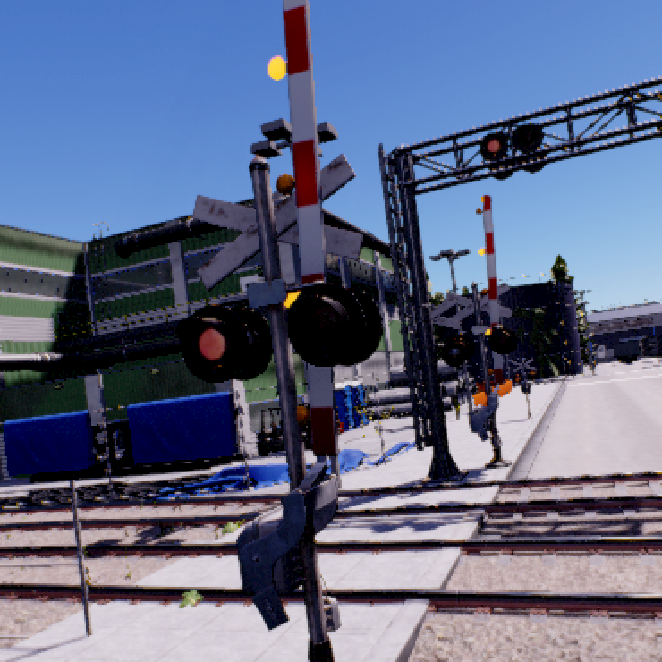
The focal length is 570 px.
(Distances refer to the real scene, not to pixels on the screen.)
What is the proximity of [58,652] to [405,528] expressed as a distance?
19.1 ft

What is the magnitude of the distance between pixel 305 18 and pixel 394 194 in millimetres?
10617

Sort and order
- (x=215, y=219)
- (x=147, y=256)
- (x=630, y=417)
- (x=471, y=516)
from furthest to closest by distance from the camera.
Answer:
(x=147, y=256) > (x=630, y=417) > (x=471, y=516) > (x=215, y=219)

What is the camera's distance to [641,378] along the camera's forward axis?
161 ft

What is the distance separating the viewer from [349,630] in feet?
21.4

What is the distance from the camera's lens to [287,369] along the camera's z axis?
5.57 meters

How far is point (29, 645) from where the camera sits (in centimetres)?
768

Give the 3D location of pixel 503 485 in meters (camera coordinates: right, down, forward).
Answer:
(4.05, 3.63, 12.88)

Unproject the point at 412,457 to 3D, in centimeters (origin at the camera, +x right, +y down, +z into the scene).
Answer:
(287, 442, 1947)

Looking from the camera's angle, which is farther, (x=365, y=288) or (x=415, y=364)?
(x=365, y=288)

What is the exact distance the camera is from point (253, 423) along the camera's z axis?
29193 millimetres

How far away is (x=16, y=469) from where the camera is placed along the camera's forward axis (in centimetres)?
2140

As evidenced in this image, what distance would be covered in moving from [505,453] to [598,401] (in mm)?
18795

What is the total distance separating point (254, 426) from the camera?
96.1 ft

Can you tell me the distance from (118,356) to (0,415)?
7167mm

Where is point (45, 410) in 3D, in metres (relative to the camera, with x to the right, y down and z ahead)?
(-15.50, 4.49, 32.63)

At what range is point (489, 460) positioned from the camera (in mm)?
16559

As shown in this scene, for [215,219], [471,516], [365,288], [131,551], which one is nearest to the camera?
[215,219]

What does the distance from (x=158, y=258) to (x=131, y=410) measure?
22.4 meters

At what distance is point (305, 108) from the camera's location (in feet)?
18.4

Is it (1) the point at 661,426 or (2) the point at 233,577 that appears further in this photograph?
(1) the point at 661,426

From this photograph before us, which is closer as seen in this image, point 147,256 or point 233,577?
point 233,577

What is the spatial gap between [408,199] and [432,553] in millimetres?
9523
